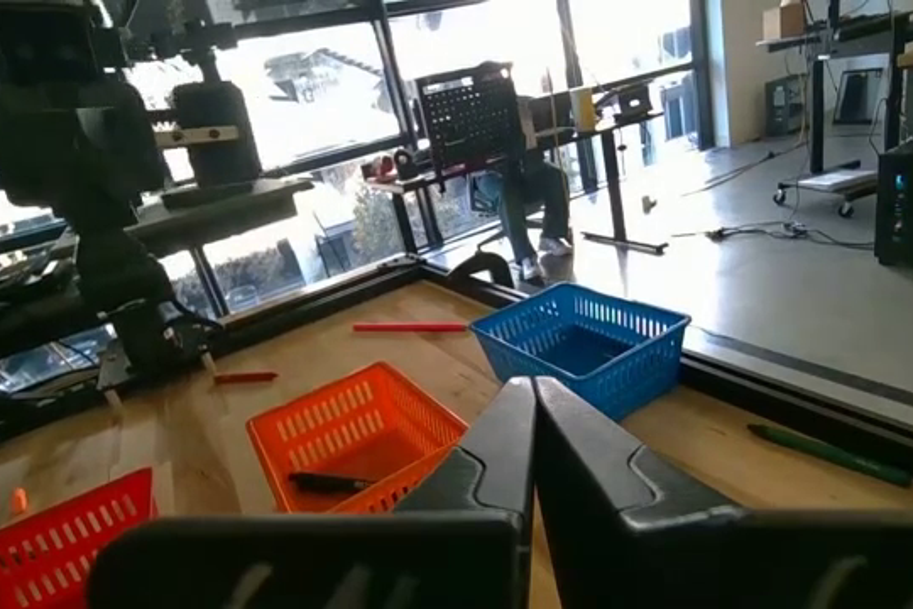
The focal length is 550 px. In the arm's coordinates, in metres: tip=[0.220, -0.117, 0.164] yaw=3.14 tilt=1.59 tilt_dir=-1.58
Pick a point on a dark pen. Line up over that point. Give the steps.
Dark pen: pixel (327, 482)
Where the gripper would land: below the picture
Offset right in the picture ≈ -0.161 m
Offset up in the picture ≈ 0.228 m
Picture right, in the arm's axes = (cos(yaw), sin(yaw)) = (cos(3.14), sin(3.14)) = (-1.000, 0.002)
Picture up, in the arm's axes = (-sin(yaw), cos(yaw)) = (-0.002, -1.000)
Move = offset right × picture right + offset up × picture up = -0.161 × (-1.000, 0.002) + 0.228 × (-0.002, -1.000) = (0.161, -0.228) m
New position = tip + move = (0.220, -0.117) + (0.161, -0.228) = (0.381, -0.345) m
Length of the move = √(0.161² + (-0.228)²) = 0.279 m
Already lined up (within 0.02 m)? 0.279 ≥ 0.02, so no
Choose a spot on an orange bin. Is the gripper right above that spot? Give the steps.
Orange bin: pixel (349, 430)
Where the gripper would land: below the picture
Offset right in the picture ≈ -0.154 m
Offset up in the picture ≈ 0.280 m
Picture right, in the arm's axes = (cos(yaw), sin(yaw)) = (cos(3.14), sin(3.14)) = (-1.000, 0.002)
Picture up, in the arm's axes = (-sin(yaw), cos(yaw)) = (-0.002, -1.000)
Move = offset right × picture right + offset up × picture up = -0.154 × (-1.000, 0.002) + 0.280 × (-0.002, -1.000) = (0.153, -0.280) m
New position = tip + move = (0.220, -0.117) + (0.153, -0.280) = (0.373, -0.397) m
Length of the move = √(0.153² + (-0.280)²) = 0.319 m
Lined up (within 0.02 m)? 0.319 ≥ 0.02, so no
